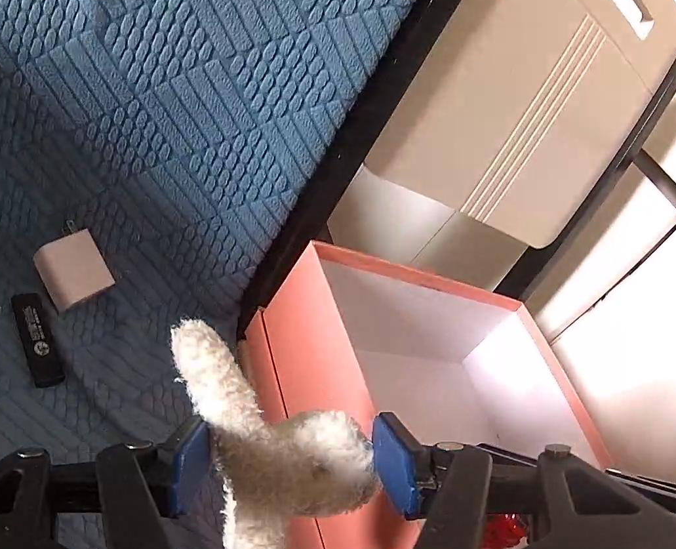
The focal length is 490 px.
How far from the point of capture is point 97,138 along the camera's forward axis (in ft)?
1.037

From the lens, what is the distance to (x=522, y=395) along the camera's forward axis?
0.526 metres

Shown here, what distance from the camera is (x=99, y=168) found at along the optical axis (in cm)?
33.5

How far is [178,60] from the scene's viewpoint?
29.7cm

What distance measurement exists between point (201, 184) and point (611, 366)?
54.4 cm

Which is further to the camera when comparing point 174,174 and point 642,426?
point 642,426

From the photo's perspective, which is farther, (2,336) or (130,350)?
(130,350)

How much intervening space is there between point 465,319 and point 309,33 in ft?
1.140

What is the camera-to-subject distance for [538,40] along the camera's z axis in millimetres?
361

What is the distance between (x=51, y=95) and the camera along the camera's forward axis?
28.2cm

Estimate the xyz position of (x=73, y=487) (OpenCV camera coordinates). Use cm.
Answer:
(-5.2, 4.2, 8.1)

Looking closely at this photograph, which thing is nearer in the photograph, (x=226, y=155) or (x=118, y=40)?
(x=118, y=40)

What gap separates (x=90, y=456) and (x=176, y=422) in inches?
2.92

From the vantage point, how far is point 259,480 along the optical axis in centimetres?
13.5

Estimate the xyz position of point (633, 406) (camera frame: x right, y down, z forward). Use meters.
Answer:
(0.382, 0.159, 0.532)

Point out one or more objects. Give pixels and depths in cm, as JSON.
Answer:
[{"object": "plush toy", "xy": [277, 454], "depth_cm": 13.9}, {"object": "box", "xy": [296, 356], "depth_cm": 36.7}]

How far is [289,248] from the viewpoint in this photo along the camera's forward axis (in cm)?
40.4

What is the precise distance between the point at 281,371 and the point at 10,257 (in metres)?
0.244
